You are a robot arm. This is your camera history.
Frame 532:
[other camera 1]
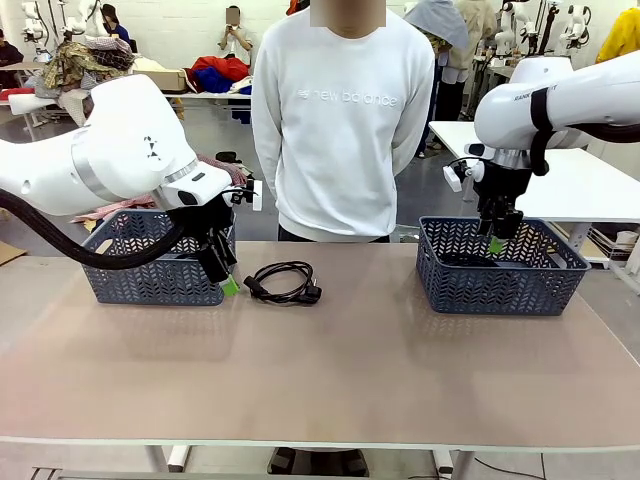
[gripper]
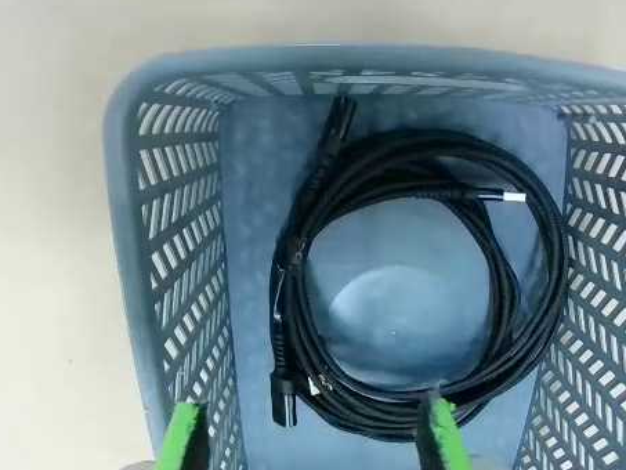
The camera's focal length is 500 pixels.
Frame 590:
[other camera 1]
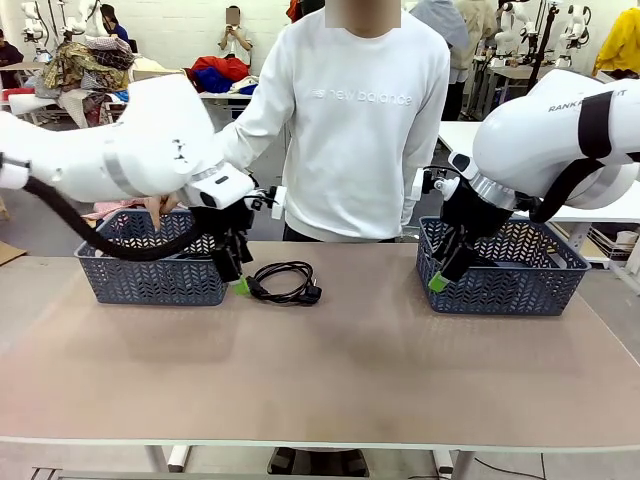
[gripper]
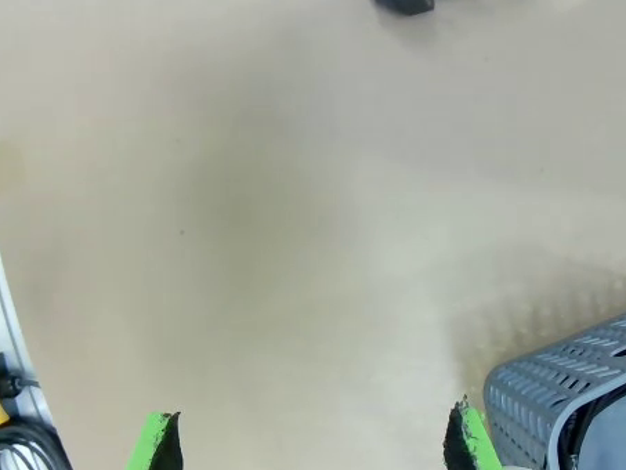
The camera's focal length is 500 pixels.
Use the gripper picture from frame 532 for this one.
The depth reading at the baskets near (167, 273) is 19.3 cm.
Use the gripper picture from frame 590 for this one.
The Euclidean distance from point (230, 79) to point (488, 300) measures 23.3 cm.
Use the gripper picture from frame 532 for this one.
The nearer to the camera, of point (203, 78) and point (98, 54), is point (203, 78).
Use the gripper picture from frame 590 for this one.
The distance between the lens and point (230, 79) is 33.3 cm.
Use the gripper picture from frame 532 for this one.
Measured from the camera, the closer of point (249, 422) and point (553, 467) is point (553, 467).
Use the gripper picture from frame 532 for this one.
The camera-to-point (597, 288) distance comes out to 23.8 cm.
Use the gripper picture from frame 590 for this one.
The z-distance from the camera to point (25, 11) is 33.6 cm.
